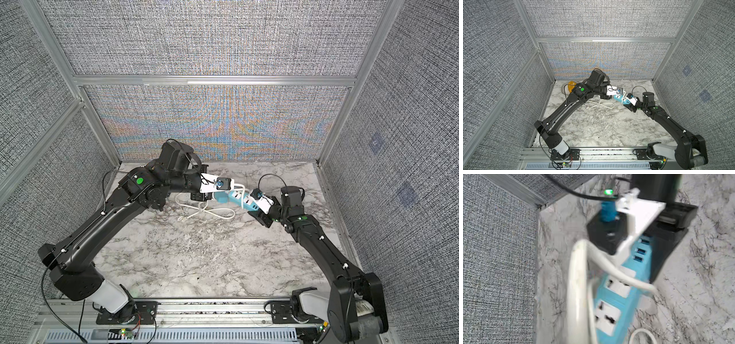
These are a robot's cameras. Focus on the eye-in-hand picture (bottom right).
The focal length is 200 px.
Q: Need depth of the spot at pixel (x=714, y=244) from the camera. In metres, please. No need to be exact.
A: 0.42
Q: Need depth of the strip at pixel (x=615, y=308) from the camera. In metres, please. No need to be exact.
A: 0.25
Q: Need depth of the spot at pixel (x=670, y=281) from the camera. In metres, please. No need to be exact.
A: 0.44
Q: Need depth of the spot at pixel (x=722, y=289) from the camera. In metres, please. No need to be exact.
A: 0.39
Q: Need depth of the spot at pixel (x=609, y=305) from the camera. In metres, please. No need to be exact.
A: 0.26
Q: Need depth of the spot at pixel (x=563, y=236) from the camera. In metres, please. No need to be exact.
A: 0.65
